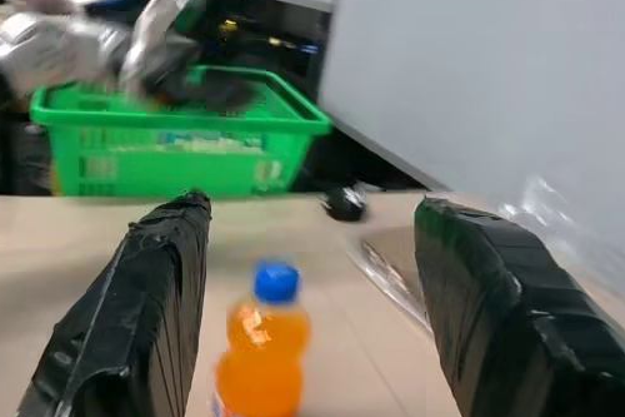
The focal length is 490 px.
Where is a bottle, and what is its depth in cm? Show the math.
Pixel: (260, 371)
Edges: (217, 362), (303, 375)
Apparent size = sqrt((303 - 217)^2 + (375 - 362)^2) = 87 px
Real size: about 5.7 cm
Distance from the camera = focal length * real size / apparent size = 490 * 5.7 / 87 = 32.1 cm
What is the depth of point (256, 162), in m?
0.73
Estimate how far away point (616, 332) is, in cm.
6.1
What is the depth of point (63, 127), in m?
0.63
